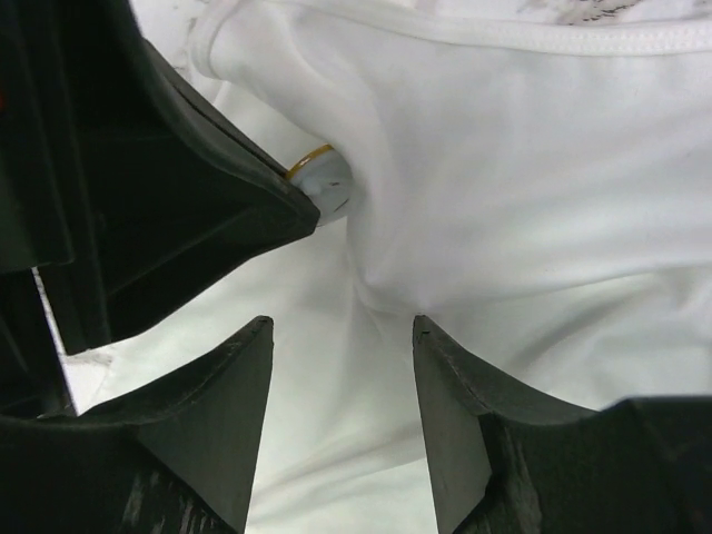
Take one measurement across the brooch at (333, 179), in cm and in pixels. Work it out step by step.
Physical span: about 1.7 cm
Edge pixels: (308, 196), (350, 169)
Span in pixels = sqrt((350 - 308)^2 + (196 - 169)^2) = 50 px
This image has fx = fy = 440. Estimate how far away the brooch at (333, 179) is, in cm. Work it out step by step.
Distance from the camera = focal length * physical span / span in pixels = 440 * 1.7 / 50 = 15.0 cm
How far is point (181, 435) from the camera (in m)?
0.072
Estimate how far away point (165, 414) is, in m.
0.070
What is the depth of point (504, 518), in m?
0.063
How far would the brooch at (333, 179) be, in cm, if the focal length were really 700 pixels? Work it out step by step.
Distance from the camera = focal length * physical span / span in pixels = 700 * 1.7 / 50 = 23.8 cm
